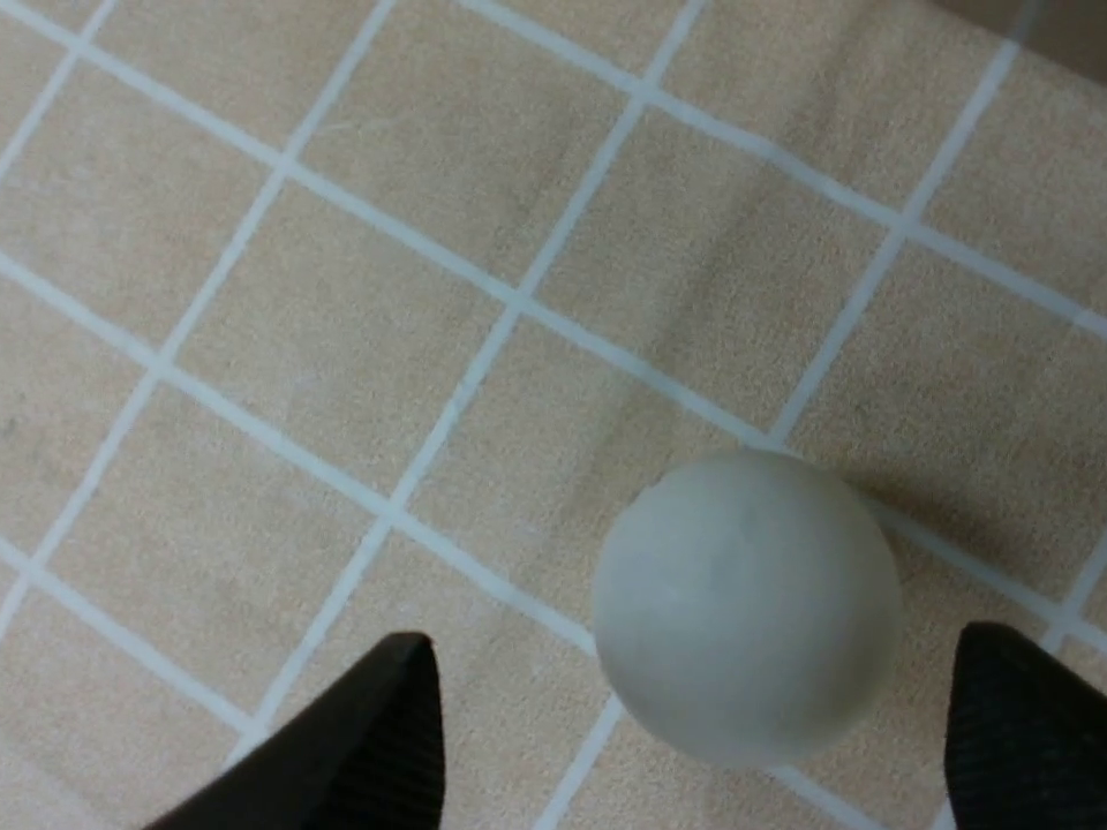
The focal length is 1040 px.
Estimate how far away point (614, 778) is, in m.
0.15
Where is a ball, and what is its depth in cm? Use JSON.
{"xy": [743, 583], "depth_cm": 12.0}
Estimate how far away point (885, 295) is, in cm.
15.9
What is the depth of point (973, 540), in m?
0.15
